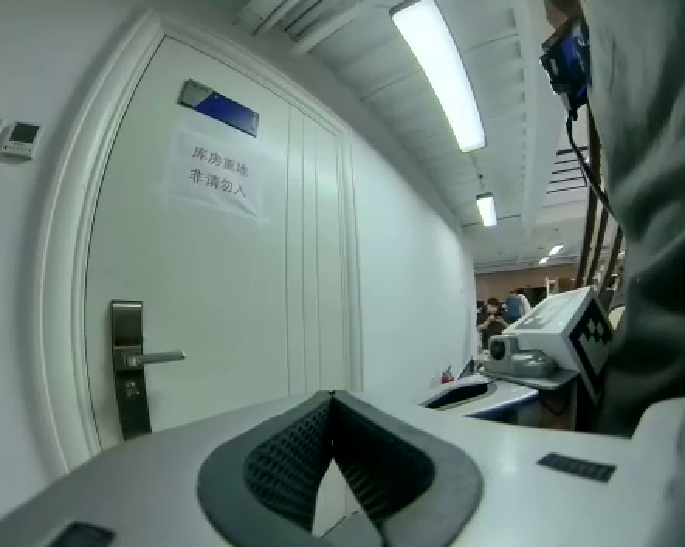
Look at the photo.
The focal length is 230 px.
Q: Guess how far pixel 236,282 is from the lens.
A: Around 65 cm.
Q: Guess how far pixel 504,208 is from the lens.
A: Around 343 cm.
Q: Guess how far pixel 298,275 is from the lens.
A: Around 86 cm.
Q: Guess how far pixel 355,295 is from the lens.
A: Around 109 cm.
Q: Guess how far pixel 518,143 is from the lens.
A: Around 189 cm.
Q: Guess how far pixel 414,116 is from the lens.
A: Around 170 cm.
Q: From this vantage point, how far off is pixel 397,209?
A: Approximately 174 cm.
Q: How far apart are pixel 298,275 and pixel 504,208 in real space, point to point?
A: It comes to 401 cm.
